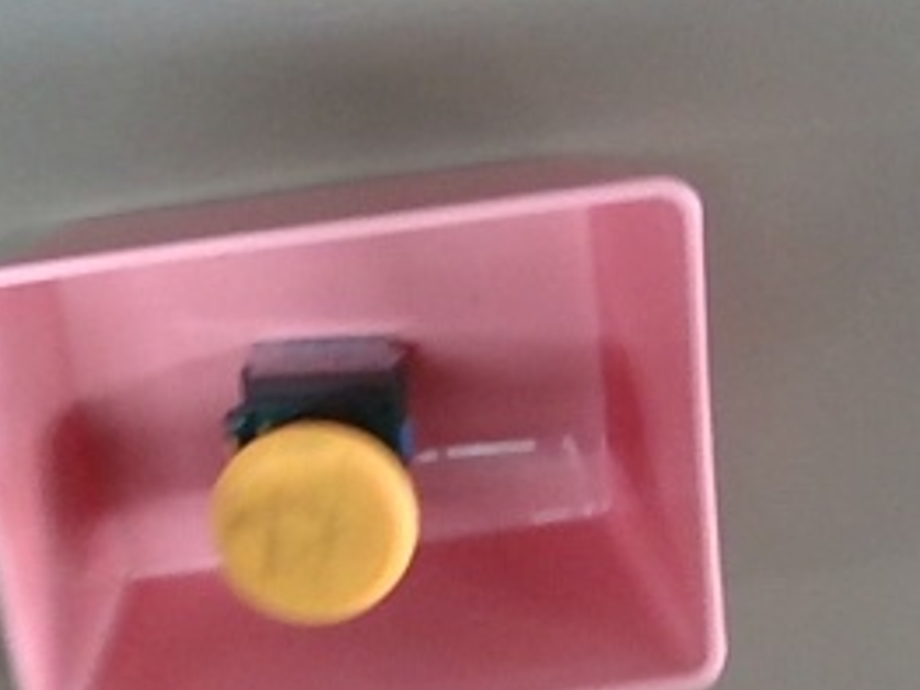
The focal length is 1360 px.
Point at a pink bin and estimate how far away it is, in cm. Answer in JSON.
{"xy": [543, 288], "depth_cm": 32.5}
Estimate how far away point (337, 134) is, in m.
0.313
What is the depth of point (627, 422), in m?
0.317
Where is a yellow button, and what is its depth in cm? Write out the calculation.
Location: (316, 516)
Edges: (215, 521), (418, 521)
Apparent span = 418 - 215 = 203 px
True span: about 3.8 cm
Distance from the camera = focal length * true span / apparent span = 1360 * 3.8 / 203 = 25.5 cm
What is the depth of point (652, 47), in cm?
31.0
